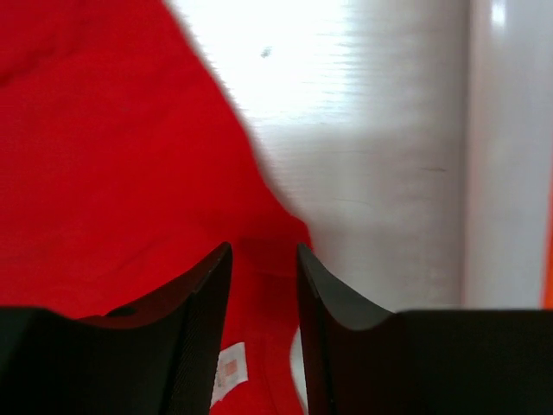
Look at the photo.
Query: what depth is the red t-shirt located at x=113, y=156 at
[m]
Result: 0.170 metres
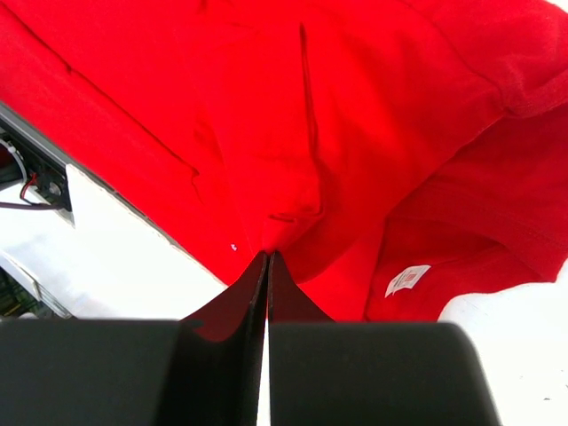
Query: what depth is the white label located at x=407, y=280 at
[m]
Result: 0.238 metres
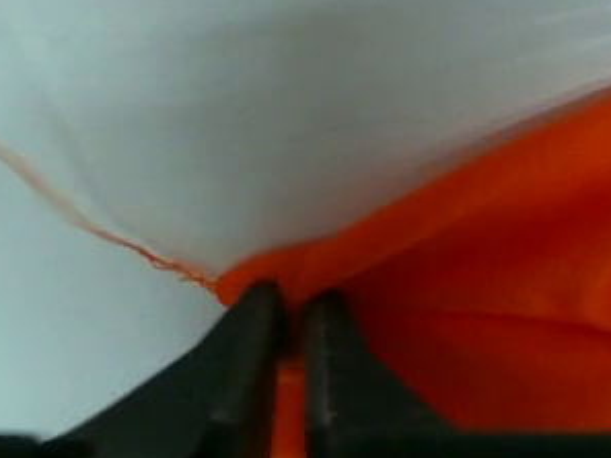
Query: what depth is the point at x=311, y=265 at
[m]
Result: 0.144 metres
